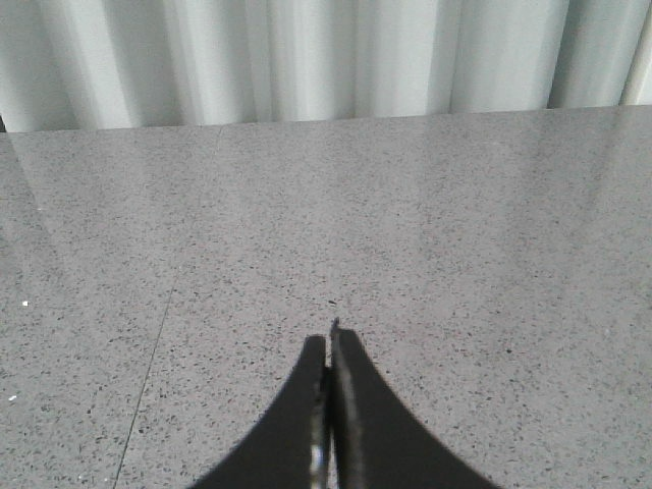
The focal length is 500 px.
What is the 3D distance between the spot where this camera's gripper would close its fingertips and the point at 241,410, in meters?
0.207

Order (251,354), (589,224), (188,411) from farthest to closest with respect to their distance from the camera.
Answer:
(589,224) > (251,354) > (188,411)

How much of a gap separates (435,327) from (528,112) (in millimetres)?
443

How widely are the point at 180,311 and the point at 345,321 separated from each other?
0.402 ft

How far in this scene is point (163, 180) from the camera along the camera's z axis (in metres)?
0.542

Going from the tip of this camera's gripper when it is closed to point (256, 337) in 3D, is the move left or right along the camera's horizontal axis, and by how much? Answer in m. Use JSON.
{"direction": "left", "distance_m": 0.049}

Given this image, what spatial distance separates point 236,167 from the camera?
563 millimetres

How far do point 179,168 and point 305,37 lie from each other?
0.225m

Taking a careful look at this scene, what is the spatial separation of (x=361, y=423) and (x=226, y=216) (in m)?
0.417

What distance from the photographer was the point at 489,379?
31.7 cm

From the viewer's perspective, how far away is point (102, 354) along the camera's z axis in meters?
0.341

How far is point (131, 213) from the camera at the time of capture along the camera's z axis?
19.21 inches

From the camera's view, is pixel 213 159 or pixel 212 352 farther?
pixel 213 159

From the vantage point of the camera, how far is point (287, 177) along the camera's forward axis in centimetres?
54.3

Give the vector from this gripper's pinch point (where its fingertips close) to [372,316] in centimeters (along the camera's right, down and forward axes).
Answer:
(3.3, 2.9, 24.9)

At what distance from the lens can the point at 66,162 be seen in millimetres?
581

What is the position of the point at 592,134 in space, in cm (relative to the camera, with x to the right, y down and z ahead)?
(32.8, -11.9, 61.7)

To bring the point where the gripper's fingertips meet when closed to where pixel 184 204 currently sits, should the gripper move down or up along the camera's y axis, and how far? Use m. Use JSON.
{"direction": "up", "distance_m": 0.060}

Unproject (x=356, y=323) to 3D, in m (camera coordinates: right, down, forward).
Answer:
(0.024, 0.065, 0.359)

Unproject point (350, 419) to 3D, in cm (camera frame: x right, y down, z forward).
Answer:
(0.4, 2.9, 7.9)

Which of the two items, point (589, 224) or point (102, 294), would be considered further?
point (589, 224)

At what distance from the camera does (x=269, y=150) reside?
59.9 cm

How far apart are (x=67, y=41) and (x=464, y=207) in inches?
20.35

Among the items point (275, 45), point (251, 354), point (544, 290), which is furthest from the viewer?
point (275, 45)

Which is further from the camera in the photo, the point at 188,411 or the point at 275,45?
the point at 275,45

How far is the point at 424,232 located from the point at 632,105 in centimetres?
44.7

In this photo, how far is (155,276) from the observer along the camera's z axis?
16.04 inches
